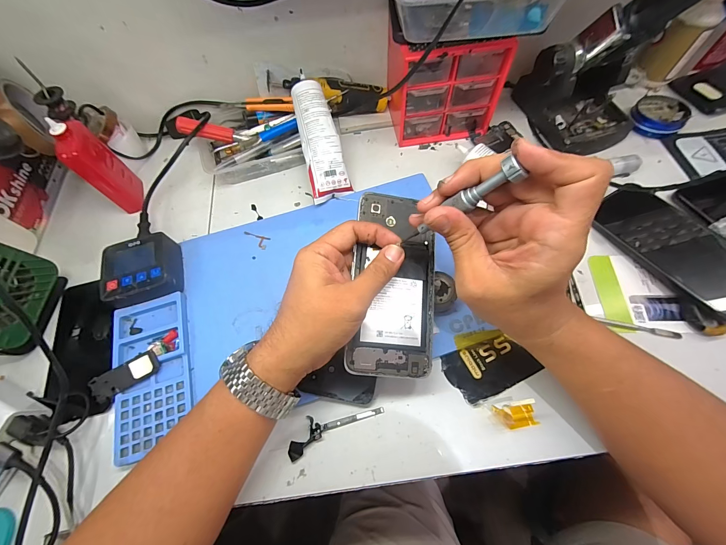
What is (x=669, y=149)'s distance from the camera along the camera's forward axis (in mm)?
414

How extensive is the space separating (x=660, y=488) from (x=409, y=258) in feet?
0.821

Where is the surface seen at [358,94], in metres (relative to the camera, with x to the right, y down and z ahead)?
(-0.006, -0.247, 0.433)

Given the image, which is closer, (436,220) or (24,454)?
(436,220)

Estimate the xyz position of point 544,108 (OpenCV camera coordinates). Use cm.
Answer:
(24.4, -22.0, 41.8)

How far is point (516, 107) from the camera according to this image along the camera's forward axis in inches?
18.09

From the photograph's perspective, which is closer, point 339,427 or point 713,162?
point 339,427

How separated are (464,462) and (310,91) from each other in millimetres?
419

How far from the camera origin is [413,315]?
0.911 feet

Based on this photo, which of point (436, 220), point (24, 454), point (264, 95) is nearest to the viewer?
point (436, 220)

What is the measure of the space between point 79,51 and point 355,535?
706mm

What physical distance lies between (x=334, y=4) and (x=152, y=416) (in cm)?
48.4

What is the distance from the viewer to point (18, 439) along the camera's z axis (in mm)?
265

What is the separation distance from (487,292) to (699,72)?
1.999 feet

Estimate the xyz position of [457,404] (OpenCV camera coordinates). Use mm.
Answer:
(88, 123, 291)

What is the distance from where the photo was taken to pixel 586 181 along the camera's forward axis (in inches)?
6.81

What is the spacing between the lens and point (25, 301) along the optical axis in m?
0.319

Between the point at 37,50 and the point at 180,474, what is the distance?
1.699 feet

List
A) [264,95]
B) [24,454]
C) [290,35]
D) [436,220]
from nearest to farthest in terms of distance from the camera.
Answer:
1. [436,220]
2. [24,454]
3. [290,35]
4. [264,95]

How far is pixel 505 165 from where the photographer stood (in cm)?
18.7

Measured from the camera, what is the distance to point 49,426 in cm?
28.3

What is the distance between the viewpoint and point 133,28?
0.390 metres

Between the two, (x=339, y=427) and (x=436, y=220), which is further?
(x=339, y=427)
